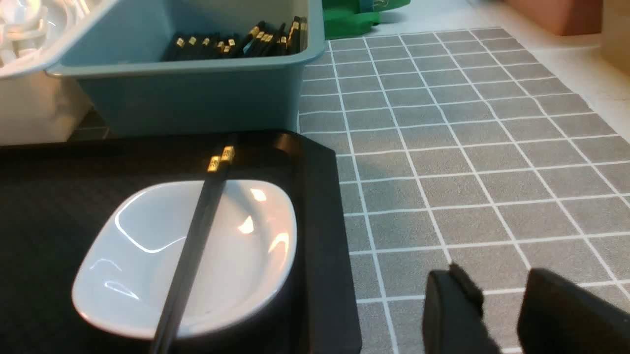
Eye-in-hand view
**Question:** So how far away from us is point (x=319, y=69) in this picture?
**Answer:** 51.6 centimeters.

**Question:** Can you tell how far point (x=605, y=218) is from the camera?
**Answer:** Looks like 31.2 centimeters.

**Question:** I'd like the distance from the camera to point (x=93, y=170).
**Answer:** Around 37.5 centimeters.

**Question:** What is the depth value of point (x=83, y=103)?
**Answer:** 43.5 centimeters.

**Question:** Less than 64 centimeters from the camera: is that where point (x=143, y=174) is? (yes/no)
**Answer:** Yes.

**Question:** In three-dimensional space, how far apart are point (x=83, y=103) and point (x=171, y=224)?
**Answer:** ~20.8 centimeters

